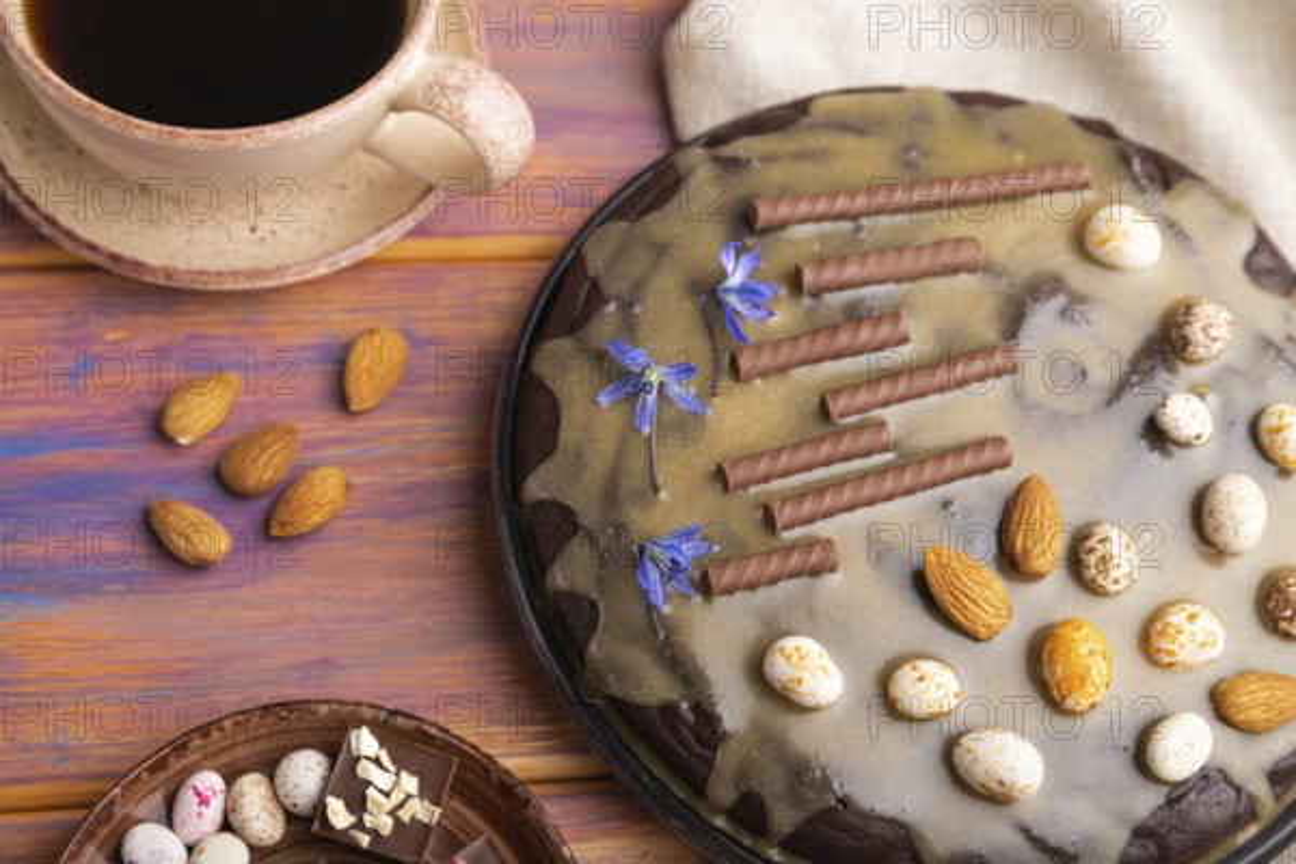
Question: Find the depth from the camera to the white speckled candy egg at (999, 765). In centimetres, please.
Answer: 55.8 centimetres

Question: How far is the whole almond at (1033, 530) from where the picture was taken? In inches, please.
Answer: 22.8 inches

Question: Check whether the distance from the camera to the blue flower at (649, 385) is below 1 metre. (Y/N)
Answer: Y

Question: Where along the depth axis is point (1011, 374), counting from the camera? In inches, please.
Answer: 23.5 inches

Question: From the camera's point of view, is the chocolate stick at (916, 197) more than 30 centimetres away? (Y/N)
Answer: Y

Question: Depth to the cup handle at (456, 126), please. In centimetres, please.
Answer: 57.7 centimetres

